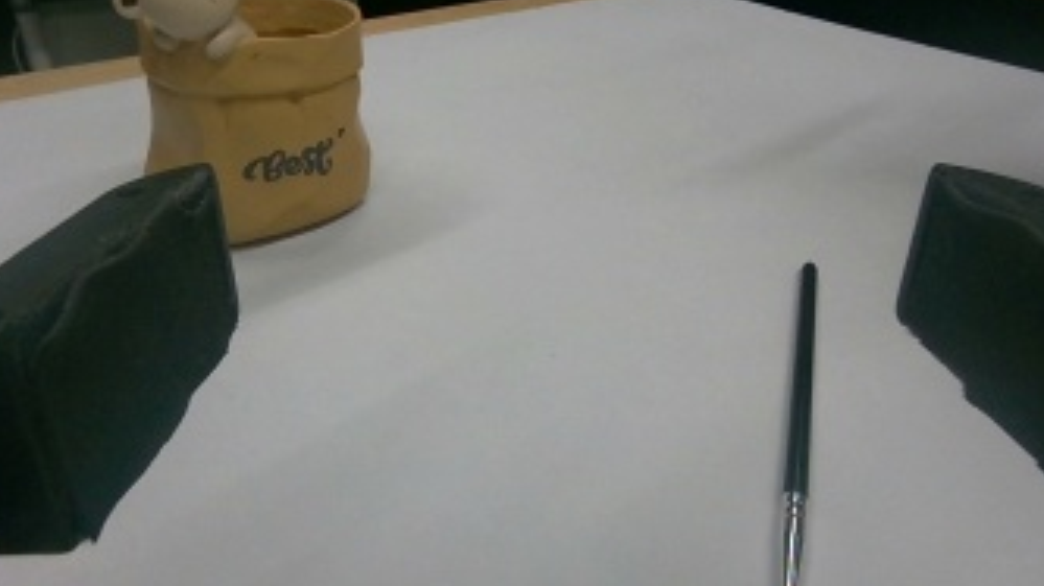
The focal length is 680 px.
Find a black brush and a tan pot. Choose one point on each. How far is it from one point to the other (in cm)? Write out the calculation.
Black brush: at (797, 387), depth ≈ 20.3 cm
Tan pot: at (264, 120), depth ≈ 23.0 cm
Gap across the image ≈ 18.9 cm
Depth gap = 23.0 - 20.3 = 2.7 cm
Distance = √(gap across the image² + depth gap²) = √(18.9² + 2.7²) = 19.1 cm
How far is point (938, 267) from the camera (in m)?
0.075
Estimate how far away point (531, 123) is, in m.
0.372
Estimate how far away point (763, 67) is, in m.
0.488
